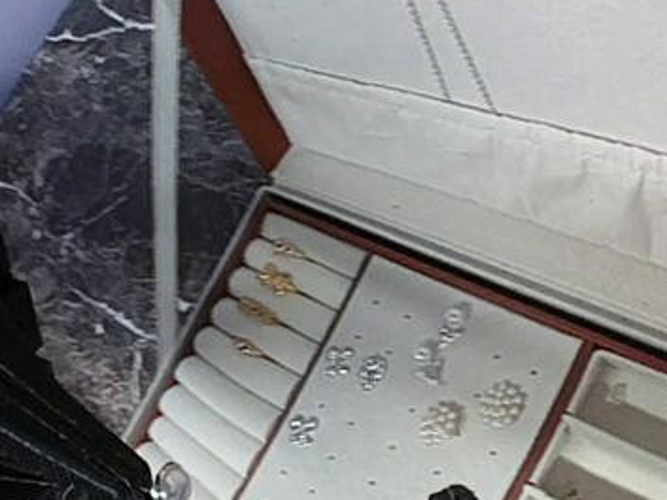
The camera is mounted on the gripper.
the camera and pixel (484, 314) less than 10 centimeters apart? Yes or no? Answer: no
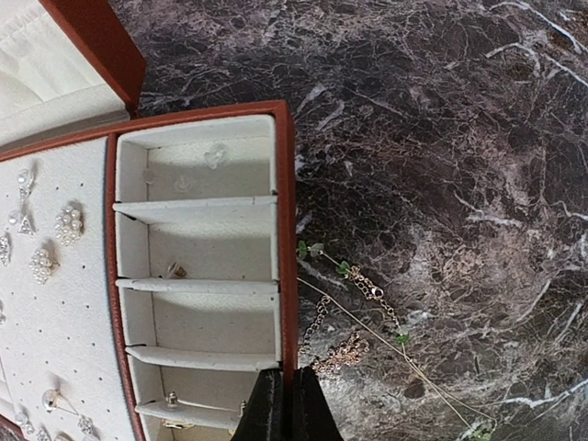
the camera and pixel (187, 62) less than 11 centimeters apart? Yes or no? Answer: no
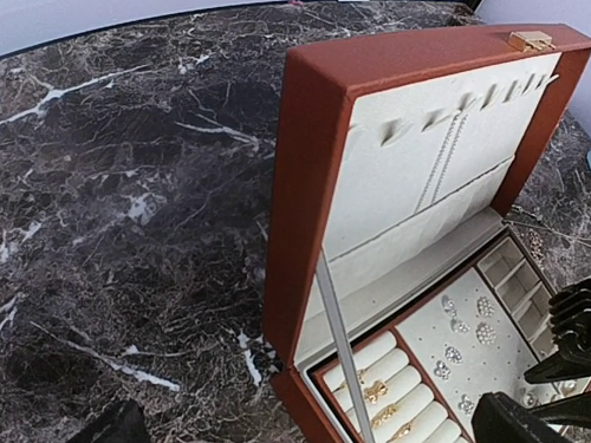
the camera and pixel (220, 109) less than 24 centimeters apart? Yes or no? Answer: no
